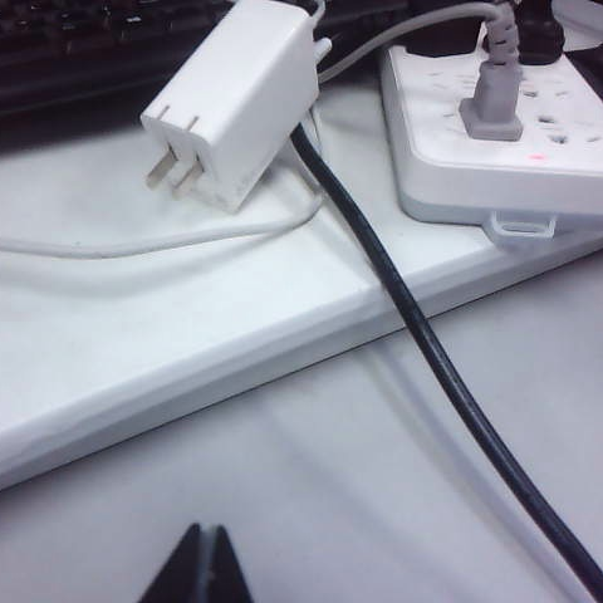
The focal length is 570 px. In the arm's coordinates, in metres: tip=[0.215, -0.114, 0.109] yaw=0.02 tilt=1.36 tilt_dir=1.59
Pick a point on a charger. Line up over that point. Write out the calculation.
Charger: pixel (234, 106)
Going straight down, the gripper lands: below the picture
Error right in the picture ≈ -0.002 m
Error up in the picture ≈ 0.147 m
Picture right, in the arm's axes = (cos(yaw), sin(yaw)) = (cos(0.02), sin(0.02)) = (1.000, 0.020)
Picture up, in the arm's axes = (-sin(yaw), cos(yaw)) = (-0.020, 1.000)
Move = error right · picture right + error up · picture up = -0.002 · (1.000, 0.020) + 0.147 · (-0.020, 1.000) = (-0.005, 0.147) m
New position = tip + move = (0.215, -0.114) + (-0.005, 0.147) = (0.210, 0.033) m
Length of the move = √((-0.005)² + 0.147²) = 0.147 m
Already lined up (within 0.02 m)? 0.147 ≥ 0.02, so no
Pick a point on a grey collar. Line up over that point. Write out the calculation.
Grey collar: pixel (494, 106)
Going straight down, the gripper lands: below the picture
Error right in the picture ≈ 0.095 m
Error up in the picture ≈ 0.168 m
Picture right, in the arm's axes = (cos(yaw), sin(yaw)) = (cos(0.02), sin(0.02)) = (1.000, 0.020)
Picture up, in the arm's axes = (-sin(yaw), cos(yaw)) = (-0.020, 1.000)
Move = error right · picture right + error up · picture up = 0.095 · (1.000, 0.020) + 0.168 · (-0.020, 1.000) = (0.092, 0.170) m
New position = tip + move = (0.215, -0.114) + (0.092, 0.170) = (0.307, 0.056) m
Length of the move = √(0.092² + 0.170²) = 0.193 m
Already lined up (within 0.02 m)? 0.193 ≥ 0.02, so no
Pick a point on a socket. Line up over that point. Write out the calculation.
Socket: pixel (516, 140)
Going straight down, the gripper lands: below the picture
Error right in the picture ≈ 0.105 m
Error up in the picture ≈ 0.163 m
Picture right, in the arm's axes = (cos(yaw), sin(yaw)) = (cos(0.02), sin(0.02)) = (1.000, 0.020)
Picture up, in the arm's axes = (-sin(yaw), cos(yaw)) = (-0.020, 1.000)
Move = error right · picture right + error up · picture up = 0.105 · (1.000, 0.020) + 0.163 · (-0.020, 1.000) = (0.102, 0.165) m
New position = tip + move = (0.215, -0.114) + (0.102, 0.165) = (0.317, 0.051) m
Length of the move = √(0.102² + 0.165²) = 0.194 m
Already lined up (within 0.02 m)? 0.194 ≥ 0.02, so no
